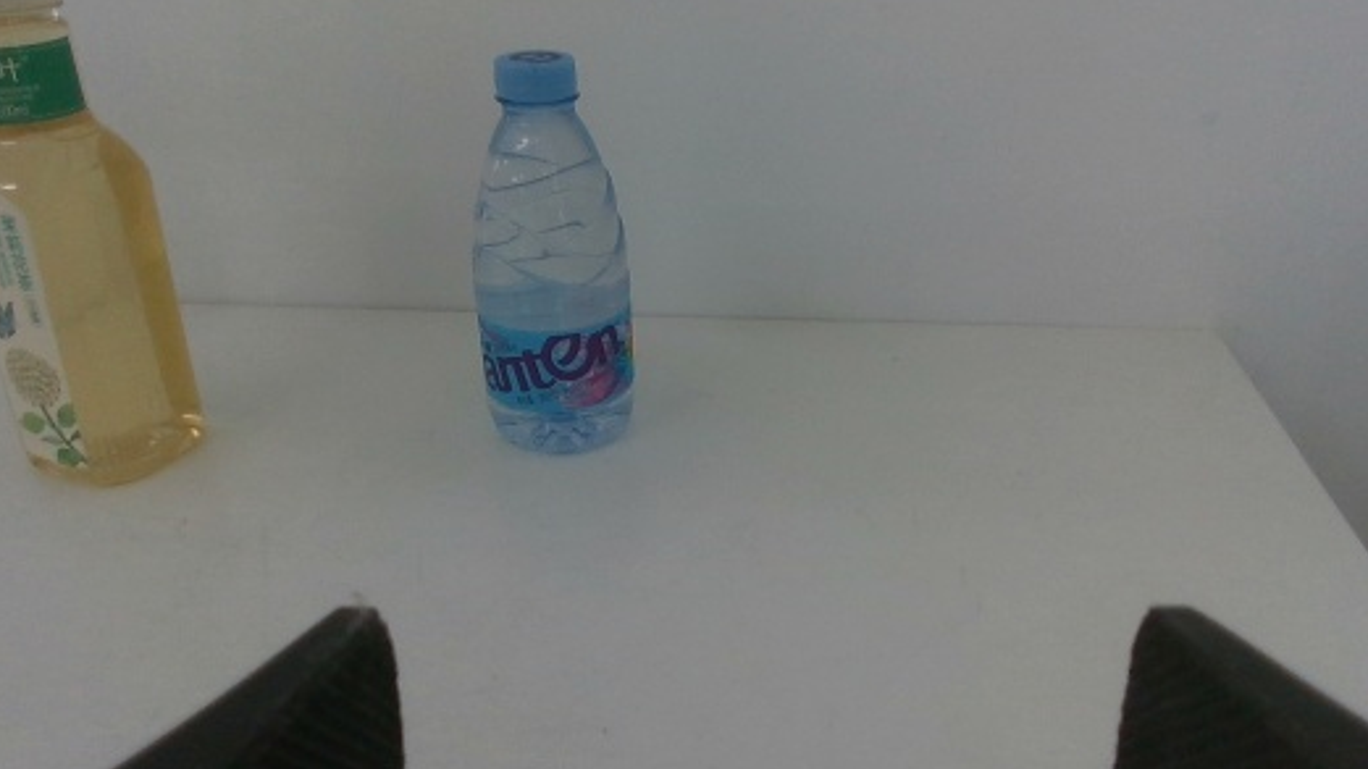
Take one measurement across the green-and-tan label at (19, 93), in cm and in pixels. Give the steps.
True span ≈ 2.6 cm
Endpoints: (14, 49), (23, 122)
Span in the image = √((23 - 14)² + (122 - 49)²) = 74 px
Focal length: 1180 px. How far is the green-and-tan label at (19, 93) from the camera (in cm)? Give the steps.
Depth = focal length × true span / span in the image = 1180 × 2.6 / 74 = 41.5 cm
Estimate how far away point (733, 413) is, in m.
0.55
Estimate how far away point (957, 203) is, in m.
0.61
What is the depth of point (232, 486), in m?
0.50
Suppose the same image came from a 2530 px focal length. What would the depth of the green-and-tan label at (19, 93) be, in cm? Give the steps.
Depth = focal length × true span / span in the image = 2530 × 2.6 / 74 = 88.9 cm
